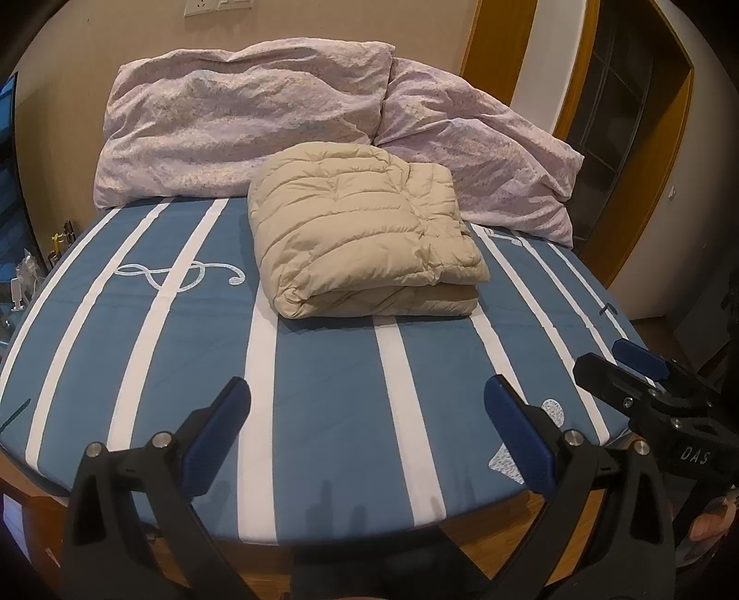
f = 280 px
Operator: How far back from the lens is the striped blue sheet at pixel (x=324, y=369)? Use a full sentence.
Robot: The striped blue sheet at pixel (x=324, y=369) lies at roughly 10.2 in from the camera.
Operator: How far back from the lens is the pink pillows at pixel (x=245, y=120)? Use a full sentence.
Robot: The pink pillows at pixel (x=245, y=120) lies at roughly 16.5 in from the camera.
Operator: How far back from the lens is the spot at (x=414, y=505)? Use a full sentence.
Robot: The spot at (x=414, y=505) lies at roughly 7.0 in from the camera.
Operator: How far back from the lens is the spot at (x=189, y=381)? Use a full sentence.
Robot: The spot at (x=189, y=381) lies at roughly 8.5 in from the camera.
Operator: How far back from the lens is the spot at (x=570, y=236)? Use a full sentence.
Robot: The spot at (x=570, y=236) lies at roughly 25.3 in from the camera.
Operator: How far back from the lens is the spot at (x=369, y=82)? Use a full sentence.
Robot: The spot at (x=369, y=82) lies at roughly 17.6 in from the camera.
